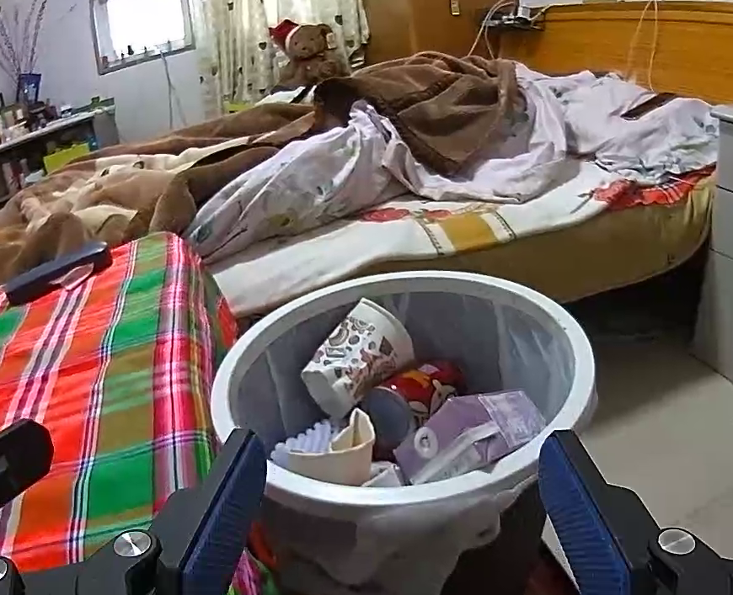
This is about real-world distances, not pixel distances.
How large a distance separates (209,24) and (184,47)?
206 mm

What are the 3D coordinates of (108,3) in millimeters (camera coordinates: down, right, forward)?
(-1603, -1429, 2248)

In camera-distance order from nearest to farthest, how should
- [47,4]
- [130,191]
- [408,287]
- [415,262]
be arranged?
1. [408,287]
2. [415,262]
3. [130,191]
4. [47,4]

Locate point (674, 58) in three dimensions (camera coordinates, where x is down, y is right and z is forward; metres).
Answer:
(-0.691, 0.862, 1.173)

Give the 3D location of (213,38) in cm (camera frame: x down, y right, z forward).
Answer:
(-135.5, -81.3, 239.6)

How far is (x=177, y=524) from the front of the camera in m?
0.082

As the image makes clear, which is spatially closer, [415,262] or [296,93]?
[415,262]

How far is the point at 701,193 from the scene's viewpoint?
2.843ft

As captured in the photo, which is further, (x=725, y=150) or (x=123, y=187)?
(x=123, y=187)

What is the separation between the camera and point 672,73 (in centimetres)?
119.1

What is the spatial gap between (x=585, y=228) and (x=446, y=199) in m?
0.264

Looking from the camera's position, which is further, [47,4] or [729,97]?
[47,4]

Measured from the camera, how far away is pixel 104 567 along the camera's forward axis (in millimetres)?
67

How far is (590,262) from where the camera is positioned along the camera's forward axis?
2.804 ft

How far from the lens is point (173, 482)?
25.1cm

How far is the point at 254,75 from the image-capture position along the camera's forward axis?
255.4cm

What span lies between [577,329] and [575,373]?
45 millimetres

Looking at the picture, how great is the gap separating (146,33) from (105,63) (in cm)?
27.4

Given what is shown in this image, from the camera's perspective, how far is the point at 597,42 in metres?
1.483

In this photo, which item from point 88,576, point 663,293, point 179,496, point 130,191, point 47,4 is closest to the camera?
point 88,576

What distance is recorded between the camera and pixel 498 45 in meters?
2.027

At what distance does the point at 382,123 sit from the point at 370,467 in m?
0.861

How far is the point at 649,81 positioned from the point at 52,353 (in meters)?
1.591
